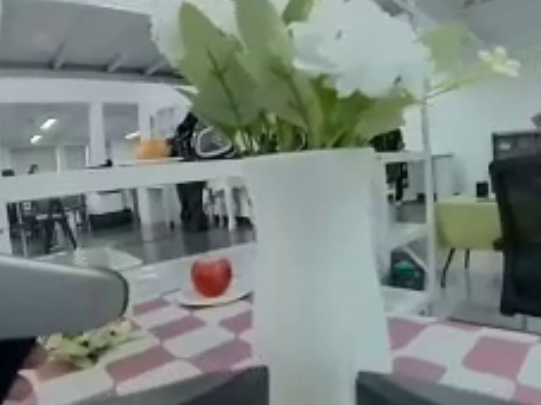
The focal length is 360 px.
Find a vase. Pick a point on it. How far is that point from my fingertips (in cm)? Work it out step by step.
Where the fingertips would meet: pixel (294, 370), depth ≈ 10.7 cm
Vase: pixel (318, 327), depth ≈ 18.5 cm
Forward = object depth − fingertip depth = 18.5 − 10.7 = 7.8 cm
Right of the fingertips ≈ 0.8 cm
Down from the fingertips ≈ 1.4 cm
Total distance = √(forward² + right² + down²) = √(7.8² + 0.8² + 1.4²) = 8.0 cm
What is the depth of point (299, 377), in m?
0.183
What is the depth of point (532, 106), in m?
4.537
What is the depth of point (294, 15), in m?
0.161
